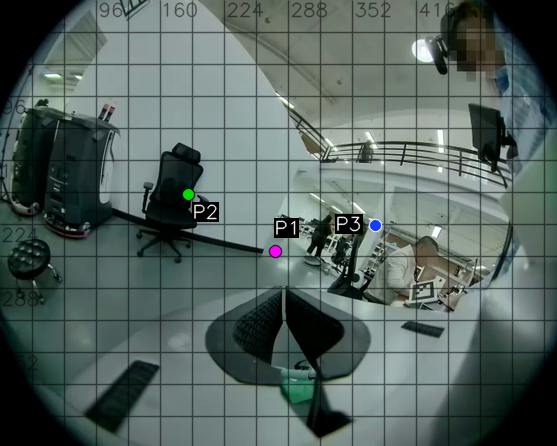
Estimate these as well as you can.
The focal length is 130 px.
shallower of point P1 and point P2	point P2
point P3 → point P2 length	10.7 ft
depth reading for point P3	7.8 ft
